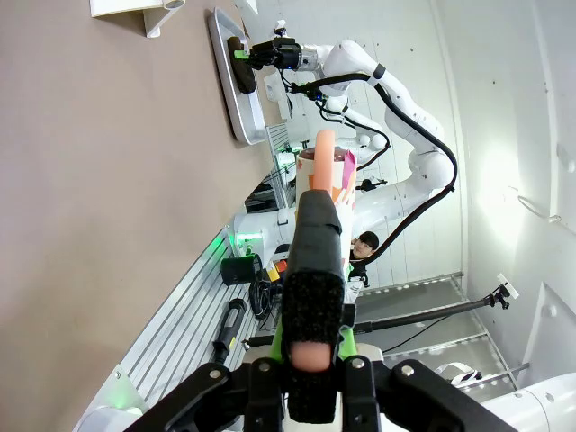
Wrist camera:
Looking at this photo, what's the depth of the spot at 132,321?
0.29 metres
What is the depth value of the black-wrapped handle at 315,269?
0.09 metres
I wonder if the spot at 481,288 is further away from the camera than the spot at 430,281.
no
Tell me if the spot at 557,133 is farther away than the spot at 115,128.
yes
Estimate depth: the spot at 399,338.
3.34 metres
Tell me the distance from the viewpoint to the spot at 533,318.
2.20 metres
